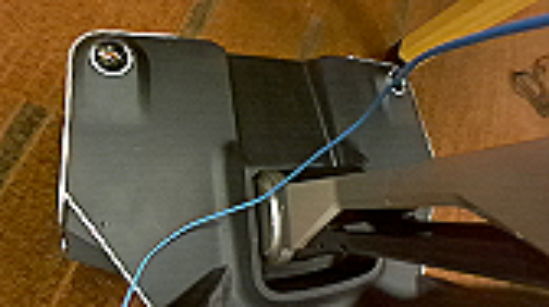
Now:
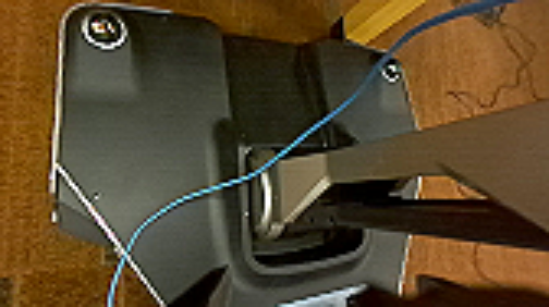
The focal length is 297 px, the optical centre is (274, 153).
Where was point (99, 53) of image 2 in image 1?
[106, 80]
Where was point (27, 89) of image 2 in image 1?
[38, 114]
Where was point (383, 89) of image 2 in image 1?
[391, 104]
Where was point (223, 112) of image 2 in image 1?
[230, 135]
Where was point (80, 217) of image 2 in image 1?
[88, 246]
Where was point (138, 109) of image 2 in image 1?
[145, 135]
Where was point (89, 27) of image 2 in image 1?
[96, 56]
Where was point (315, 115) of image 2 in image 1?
[323, 135]
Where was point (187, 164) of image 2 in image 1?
[194, 189]
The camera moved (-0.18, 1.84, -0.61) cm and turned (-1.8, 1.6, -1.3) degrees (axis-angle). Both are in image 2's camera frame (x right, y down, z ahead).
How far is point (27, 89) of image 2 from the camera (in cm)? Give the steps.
Match in image 1: (38, 114)
Lens distortion: small
Without the rotation = (38, 114) rotated by (1.8, -1.6, 1.3) degrees = (24, 98)
Parallax in y = 98 − 89 = 9 px, too small to triangulate
Depth by eye ≈ 60.7 cm
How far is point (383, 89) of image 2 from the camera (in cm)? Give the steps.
Match in image 1: (391, 104)
Lens distortion: small
Without the rotation = (391, 104) rotated by (1.8, -1.6, 1.3) degrees = (383, 98)
Parallax in y = 98 − 89 = 9 px, too small to triangulate
Depth by eye ≈ 61.8 cm
